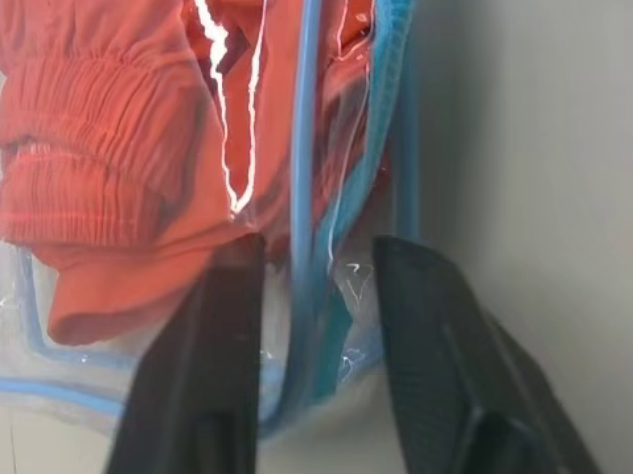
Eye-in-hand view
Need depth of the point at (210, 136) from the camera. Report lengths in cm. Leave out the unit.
11.1
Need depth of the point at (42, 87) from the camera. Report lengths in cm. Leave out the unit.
13.1
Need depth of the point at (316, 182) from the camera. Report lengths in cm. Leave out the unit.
8.8
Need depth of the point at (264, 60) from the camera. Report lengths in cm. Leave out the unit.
10.1
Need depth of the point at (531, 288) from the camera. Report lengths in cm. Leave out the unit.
10.6
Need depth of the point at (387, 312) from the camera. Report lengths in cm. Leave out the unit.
8.3
